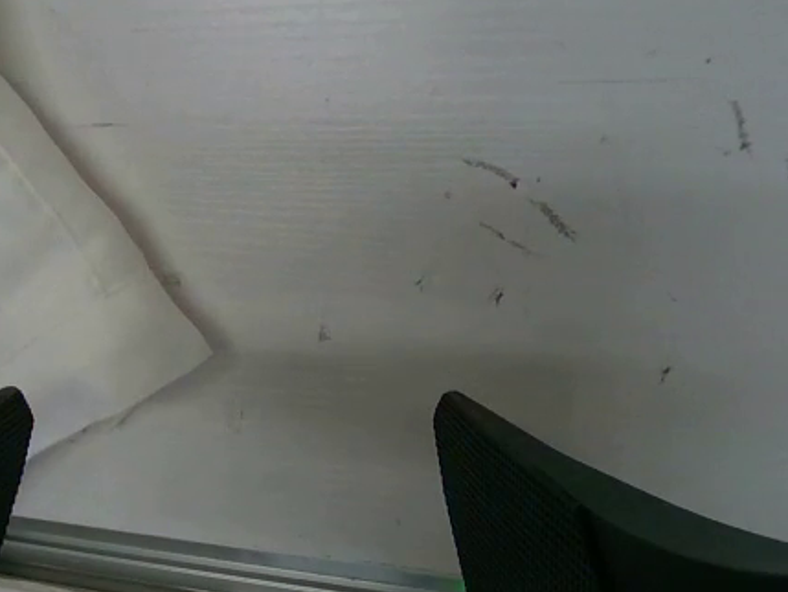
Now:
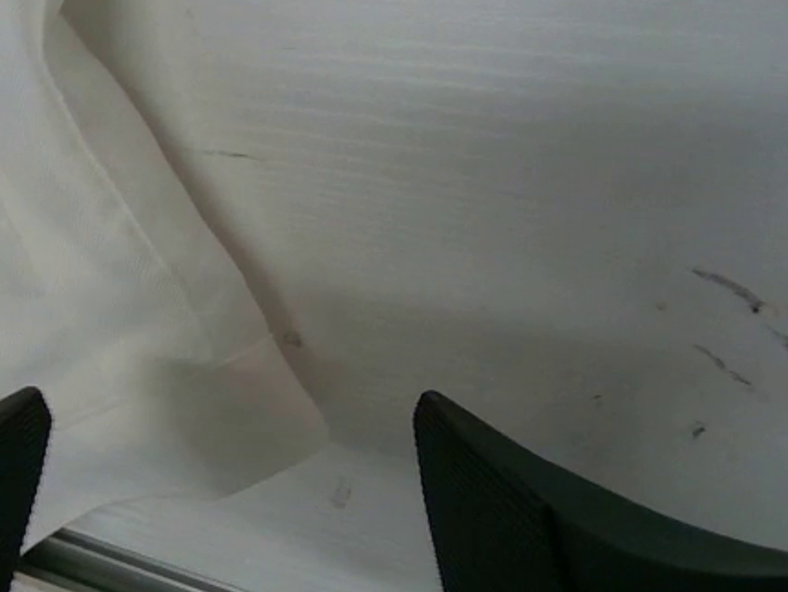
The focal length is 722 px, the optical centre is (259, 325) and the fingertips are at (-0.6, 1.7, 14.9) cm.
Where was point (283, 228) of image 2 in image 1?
[151, 182]
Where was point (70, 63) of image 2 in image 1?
out of view
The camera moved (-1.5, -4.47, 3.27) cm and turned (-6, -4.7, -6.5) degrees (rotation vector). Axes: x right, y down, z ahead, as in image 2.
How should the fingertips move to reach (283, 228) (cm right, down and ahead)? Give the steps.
Same point in image 1: (151, 182)
Lens distortion: small
Without the rotation = (151, 182) rotated by (6, 4.7, 6.5) degrees = (230, 95)
Parallax in y = 95 − 228 = -133 px
Pixels from centre = 95 − 325 = -230 px
Depth = (focal length × move down − pixels from centre × move ahead) / parallax = (722 × (-4.47) − (-230) × 3.27) / (-133) = (-3227.34 − (-752.1)) / (-133) = -2475.24 / (-133) = 18.6 cm
Right of the camera = (x − centre x) × depth / focal length = (283 − 259) × 18.6 / 722 = 0.6 cm
Down from the camera = (y − centre y) × depth / focal length = (228 − 325) × 18.6 / 722 = -2.5 cm
From the fingertips = (right, down, depth) − fingertips = (0.6, -2.5, 18.6) − (-0.6, 1.7, 14.9) = (1.2, -4.2, 3.7) cm
Is that point where the fingertips would close? no
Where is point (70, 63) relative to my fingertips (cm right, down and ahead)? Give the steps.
Same point in image 1: out of view, so can't triangulate
Estimated depth ≈ 16.5 cm
Right of the camera = (x − centre x) × depth / focal length = (70 − 259) × 16.5 / 722 = -4.3 cm
Down from the camera = (y − centre y) × depth / focal length = (63 − 325) × 16.5 / 722 = -6.0 cm
From the fingertips = (right, down, depth) − fingertips = (-4.3, -6.0, 16.5) − (-0.6, 1.7, 14.9) = (-3.7, -7.7, 1.6) cm
Is that point where the fingertips would close? no
